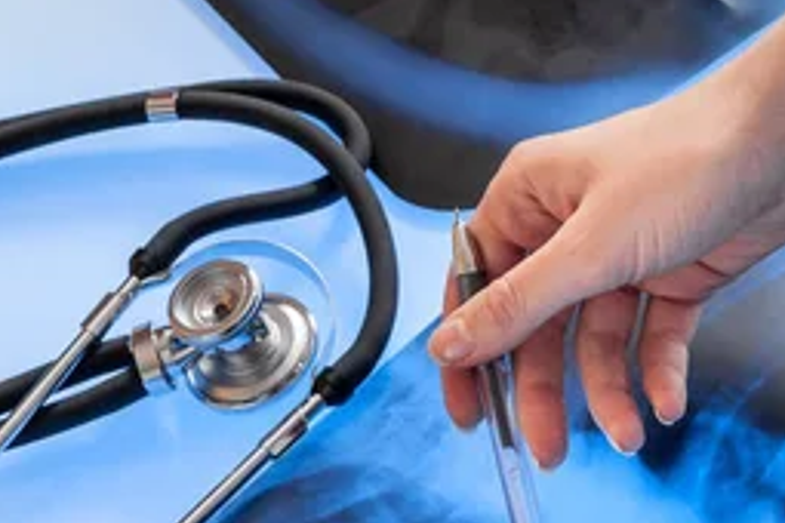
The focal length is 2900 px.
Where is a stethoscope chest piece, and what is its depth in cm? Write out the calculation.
Position in the image: (226, 339)
Edges: (133, 343), (315, 333)
Apparent size = √((315 − 133)² + (343 − 333)²) = 182 px
Physical size ≈ 5.9 cm
Distance = focal length × physical size ÷ apparent size = 2900 × 5.9 ÷ 182 = 94.0 cm
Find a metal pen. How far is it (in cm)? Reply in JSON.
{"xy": [509, 453], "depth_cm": 87.8}
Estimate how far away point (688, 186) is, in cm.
86.7
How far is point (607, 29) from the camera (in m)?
0.997
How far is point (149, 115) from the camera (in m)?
0.956
